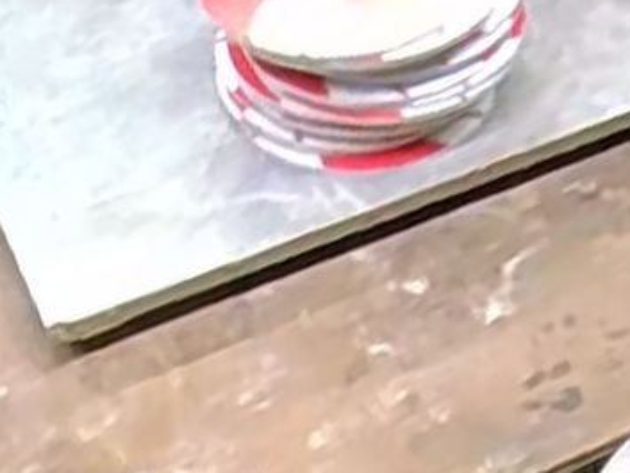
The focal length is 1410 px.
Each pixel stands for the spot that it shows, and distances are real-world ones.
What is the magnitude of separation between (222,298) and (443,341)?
0.08 metres

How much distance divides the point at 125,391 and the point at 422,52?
6.02 inches

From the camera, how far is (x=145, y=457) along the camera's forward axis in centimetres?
45.7

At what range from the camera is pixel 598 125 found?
523 mm

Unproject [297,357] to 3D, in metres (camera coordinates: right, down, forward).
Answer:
(-0.006, 0.042, 0.483)

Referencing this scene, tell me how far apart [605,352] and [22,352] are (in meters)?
0.20

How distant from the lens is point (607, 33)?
0.56 m

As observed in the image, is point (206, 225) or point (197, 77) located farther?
point (197, 77)

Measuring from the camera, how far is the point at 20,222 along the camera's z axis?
1.673 feet

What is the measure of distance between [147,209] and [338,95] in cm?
8.1

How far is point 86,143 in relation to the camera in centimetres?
53.7

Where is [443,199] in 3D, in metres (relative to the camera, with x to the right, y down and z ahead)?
(0.047, -0.013, 0.512)

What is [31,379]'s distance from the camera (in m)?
0.48

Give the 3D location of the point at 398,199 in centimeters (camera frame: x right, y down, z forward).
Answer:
(3.0, -1.3, 50.9)

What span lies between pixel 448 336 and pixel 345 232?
5.6 centimetres

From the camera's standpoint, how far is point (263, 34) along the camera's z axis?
0.48 metres

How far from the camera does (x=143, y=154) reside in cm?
53.2

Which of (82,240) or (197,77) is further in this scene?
(197,77)

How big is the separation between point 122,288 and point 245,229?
0.05 m

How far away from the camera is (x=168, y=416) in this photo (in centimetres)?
46.9
